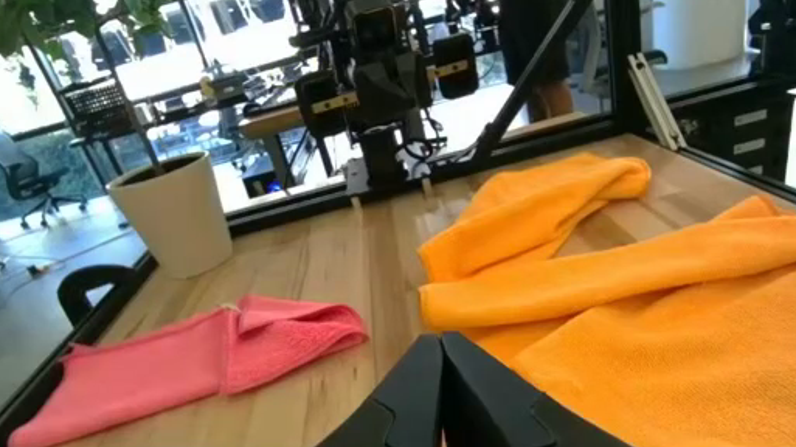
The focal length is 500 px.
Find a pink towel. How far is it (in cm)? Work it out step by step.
Position in the image: (224, 353)
Endpoints: (47, 400), (355, 312)
Size in the image = √((355 - 47)² + (400 - 312)²) = 320 px
Physical size ≈ 29.9 cm
Depth = focal length × physical size / size in the image = 500 × 29.9 / 320 = 46.7 cm
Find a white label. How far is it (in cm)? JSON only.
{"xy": [759, 115], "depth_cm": 78.0}
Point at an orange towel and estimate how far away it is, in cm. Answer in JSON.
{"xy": [697, 334], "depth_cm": 32.1}
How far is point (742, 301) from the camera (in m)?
0.34
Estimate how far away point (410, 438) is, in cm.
6.2
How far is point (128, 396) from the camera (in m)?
0.43
